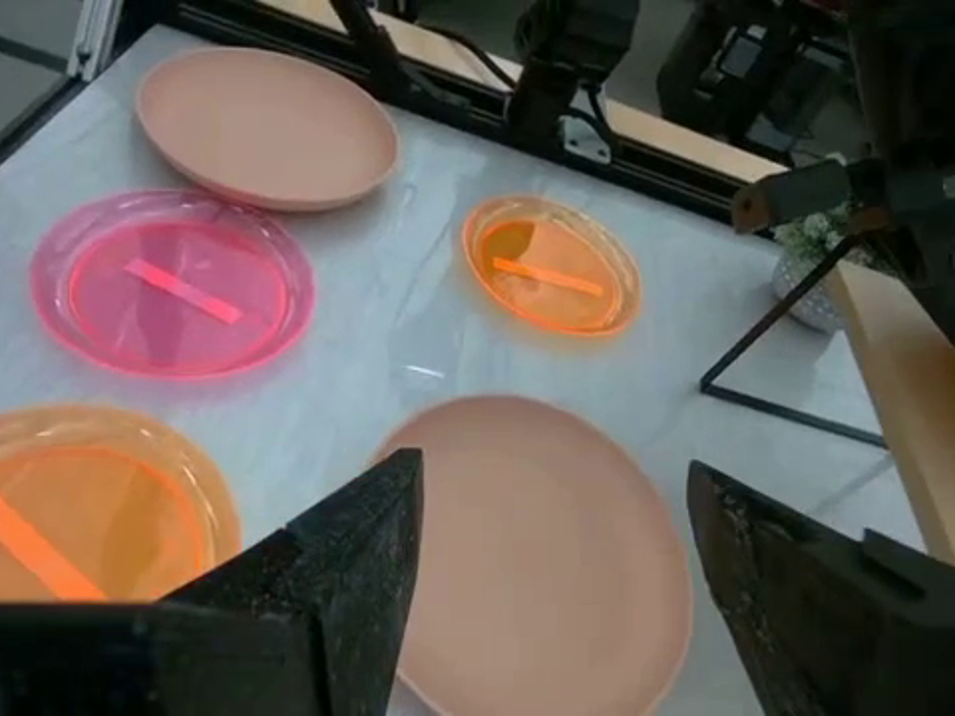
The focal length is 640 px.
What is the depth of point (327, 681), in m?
0.06
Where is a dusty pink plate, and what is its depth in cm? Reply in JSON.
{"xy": [263, 126], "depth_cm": 51.5}
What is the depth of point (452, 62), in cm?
65.7
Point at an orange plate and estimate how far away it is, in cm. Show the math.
Location: (550, 265)
Edges: (465, 222), (635, 307)
Span in pixels = √((635 − 465)² + (307 − 222)²) = 190 px
Real span ≈ 15.1 cm
Distance = focal length × real span / span in pixels = 640 × 15.1 / 190 = 50.9 cm
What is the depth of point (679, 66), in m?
2.75
